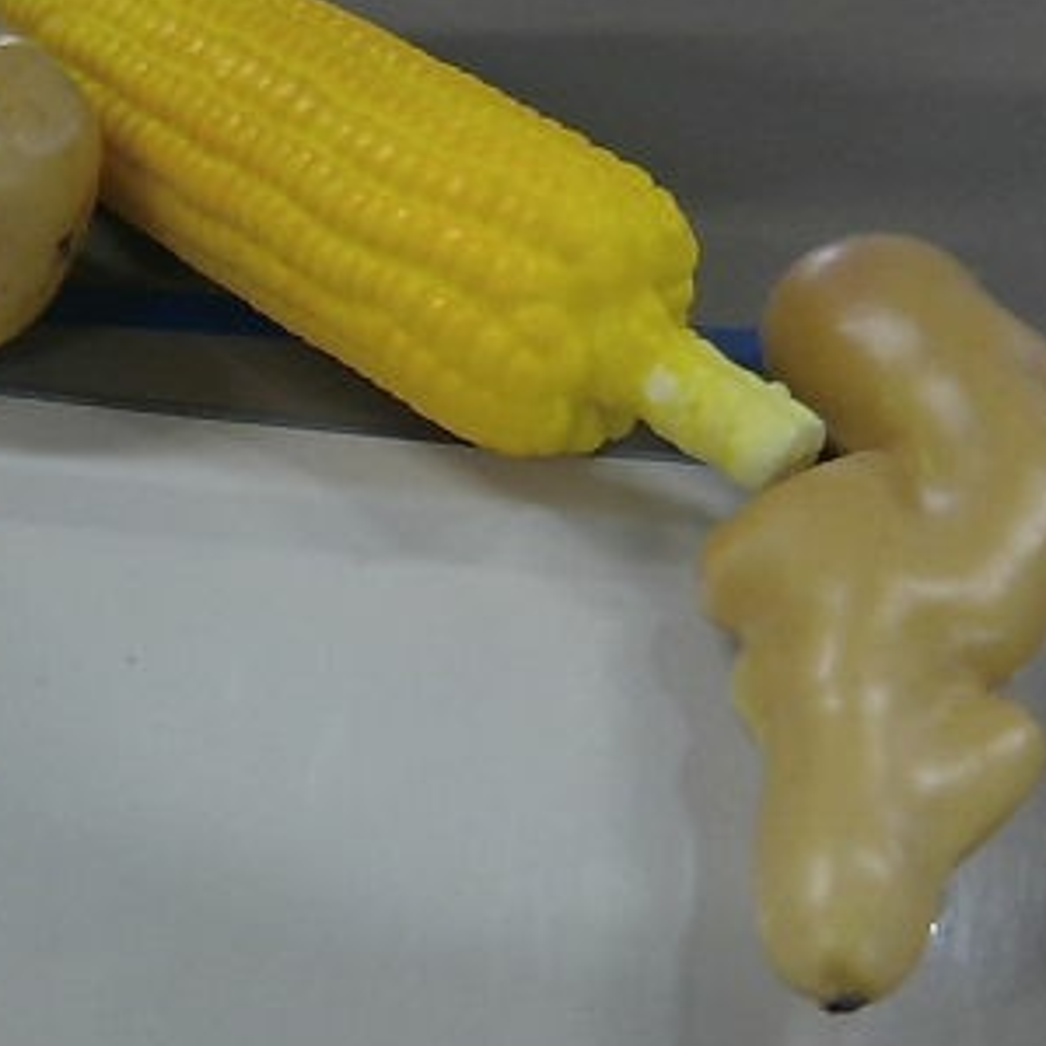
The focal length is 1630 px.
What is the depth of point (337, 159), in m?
0.25
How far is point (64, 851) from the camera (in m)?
0.23
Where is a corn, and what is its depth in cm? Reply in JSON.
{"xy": [495, 267], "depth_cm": 23.5}
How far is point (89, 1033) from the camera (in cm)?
21.0
